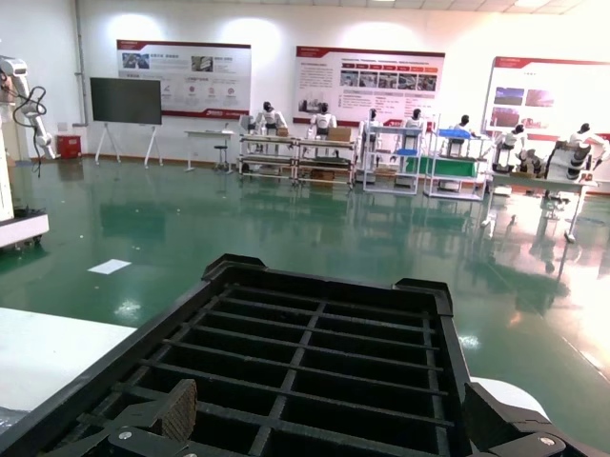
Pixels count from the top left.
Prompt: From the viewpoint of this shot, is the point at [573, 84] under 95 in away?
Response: no

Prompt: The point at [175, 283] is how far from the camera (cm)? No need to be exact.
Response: The distance between the lens and the point at [175, 283] is 252 cm.

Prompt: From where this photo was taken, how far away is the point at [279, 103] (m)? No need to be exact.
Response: From the lens, the point at [279, 103] is about 6.40 m away.

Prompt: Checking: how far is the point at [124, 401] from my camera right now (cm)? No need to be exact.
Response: The camera sees the point at [124, 401] at a depth of 33 cm.

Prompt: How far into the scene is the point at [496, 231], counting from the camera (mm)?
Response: Relative to the camera, the point at [496, 231] sits at a depth of 4118 mm.

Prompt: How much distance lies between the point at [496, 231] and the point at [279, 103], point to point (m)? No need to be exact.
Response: The segment joining the point at [496, 231] and the point at [279, 103] has a length of 4.08 m.

